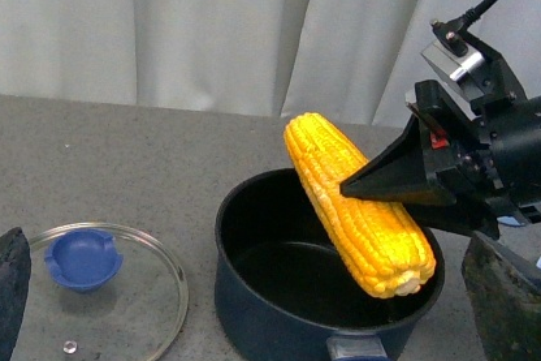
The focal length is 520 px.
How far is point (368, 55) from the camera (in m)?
0.667
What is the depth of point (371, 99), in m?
0.700
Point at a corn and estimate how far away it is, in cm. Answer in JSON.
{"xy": [384, 249], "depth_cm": 30.0}
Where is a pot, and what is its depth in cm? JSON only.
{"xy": [294, 327], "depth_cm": 33.6}
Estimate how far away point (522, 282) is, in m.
0.081
